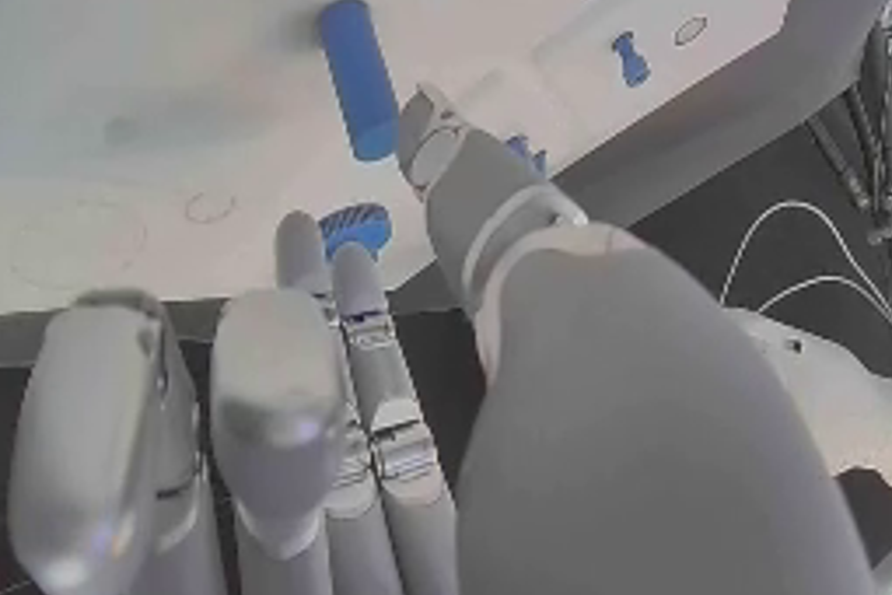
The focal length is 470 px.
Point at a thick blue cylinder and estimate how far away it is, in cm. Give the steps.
Location: (369, 103)
Opposite edges: (340, 3), (382, 154)
Size in the image = √((382 − 340)² + (154 − 3)²) = 157 px
Real size ≈ 4.2 cm
Distance = focal length × real size / size in the image = 470 × 4.2 / 157 = 12.6 cm
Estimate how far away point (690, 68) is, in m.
0.285
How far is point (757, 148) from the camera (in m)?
0.643
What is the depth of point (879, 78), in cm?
53.1
